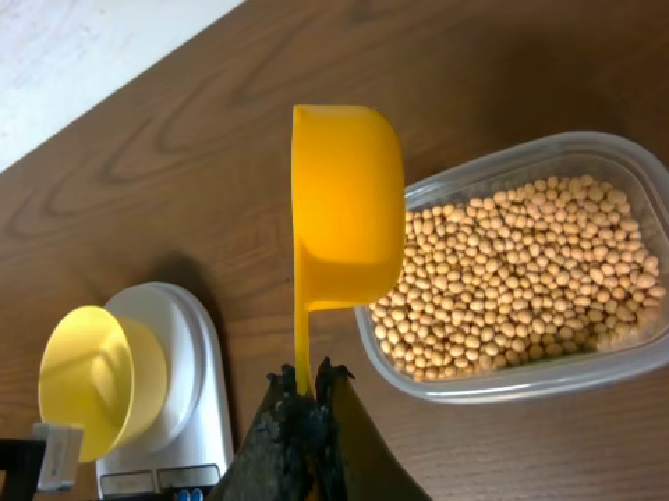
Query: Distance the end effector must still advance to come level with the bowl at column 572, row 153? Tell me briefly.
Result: 0.151 m in the pointing direction.
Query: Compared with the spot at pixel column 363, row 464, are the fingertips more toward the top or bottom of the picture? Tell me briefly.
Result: The fingertips are closer to the top edge than the spot at pixel column 363, row 464.
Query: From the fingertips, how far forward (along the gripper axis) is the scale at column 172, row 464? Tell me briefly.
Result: Something like 0.189 m.
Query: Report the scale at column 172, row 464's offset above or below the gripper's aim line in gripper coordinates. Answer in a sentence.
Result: It's 0.243 m down.
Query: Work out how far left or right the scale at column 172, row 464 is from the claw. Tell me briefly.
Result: Estimate: 0.103 m to the left.
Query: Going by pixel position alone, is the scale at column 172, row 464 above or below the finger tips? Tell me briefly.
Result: The scale at column 172, row 464 appears below the finger tips in the image.
